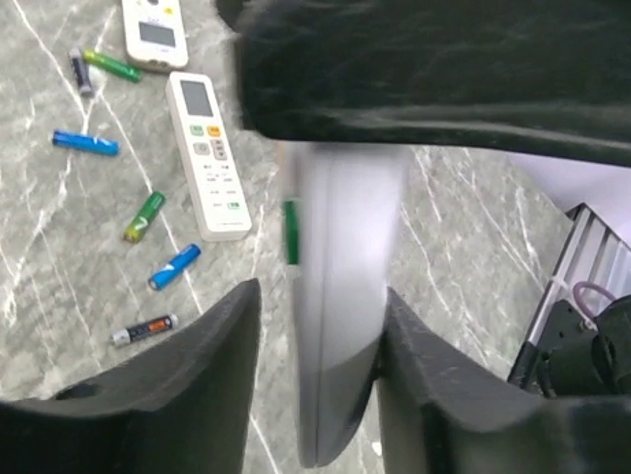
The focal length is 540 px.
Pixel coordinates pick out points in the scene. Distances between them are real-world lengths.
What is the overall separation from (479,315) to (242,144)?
272 millimetres

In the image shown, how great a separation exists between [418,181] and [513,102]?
1.638 feet

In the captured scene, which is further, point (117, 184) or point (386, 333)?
point (117, 184)

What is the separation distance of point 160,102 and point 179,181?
0.258ft

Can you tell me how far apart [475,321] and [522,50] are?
1.527ft

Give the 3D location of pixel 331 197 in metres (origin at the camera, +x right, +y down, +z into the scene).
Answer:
(0.003, -0.006, 0.087)

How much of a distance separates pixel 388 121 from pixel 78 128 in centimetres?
38.9

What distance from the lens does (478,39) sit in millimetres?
62

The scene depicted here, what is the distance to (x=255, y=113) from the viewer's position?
0.208 ft

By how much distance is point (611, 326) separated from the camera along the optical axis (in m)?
0.422

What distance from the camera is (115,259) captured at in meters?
0.366

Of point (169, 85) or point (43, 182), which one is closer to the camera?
point (43, 182)

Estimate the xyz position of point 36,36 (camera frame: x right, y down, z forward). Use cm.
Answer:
(-21.7, -15.6, 42.2)

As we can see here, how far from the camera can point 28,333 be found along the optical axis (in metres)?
0.320

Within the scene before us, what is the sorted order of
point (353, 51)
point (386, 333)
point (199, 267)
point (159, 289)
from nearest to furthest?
point (353, 51) → point (386, 333) → point (159, 289) → point (199, 267)

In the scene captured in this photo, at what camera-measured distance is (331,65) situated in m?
0.061

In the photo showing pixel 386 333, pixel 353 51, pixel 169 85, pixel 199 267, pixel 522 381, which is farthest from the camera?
pixel 522 381

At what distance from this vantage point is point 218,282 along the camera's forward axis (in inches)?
15.54

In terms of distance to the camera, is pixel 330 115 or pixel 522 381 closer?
pixel 330 115

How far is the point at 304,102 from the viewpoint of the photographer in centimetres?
6.3

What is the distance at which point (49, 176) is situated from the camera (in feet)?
1.224

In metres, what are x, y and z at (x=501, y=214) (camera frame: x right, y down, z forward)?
(0.213, -0.026, 0.603)

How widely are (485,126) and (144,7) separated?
464mm
